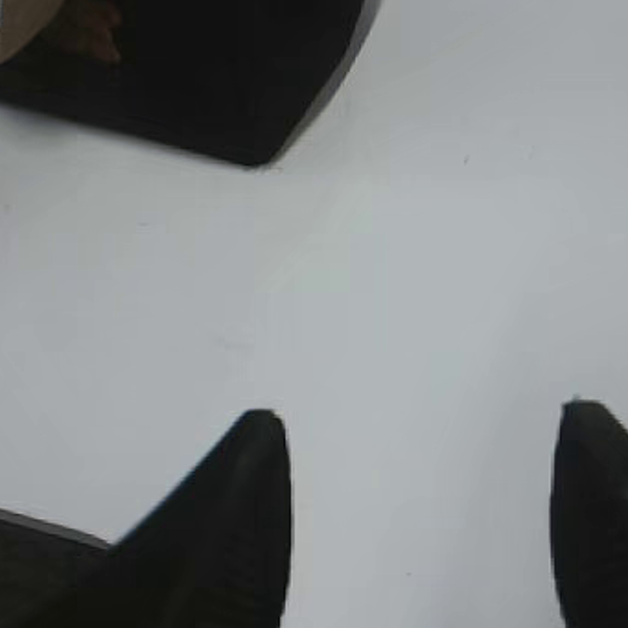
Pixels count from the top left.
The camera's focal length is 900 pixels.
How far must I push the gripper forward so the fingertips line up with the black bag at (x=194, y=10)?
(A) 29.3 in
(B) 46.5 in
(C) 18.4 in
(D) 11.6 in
D
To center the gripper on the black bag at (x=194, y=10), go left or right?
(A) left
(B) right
A
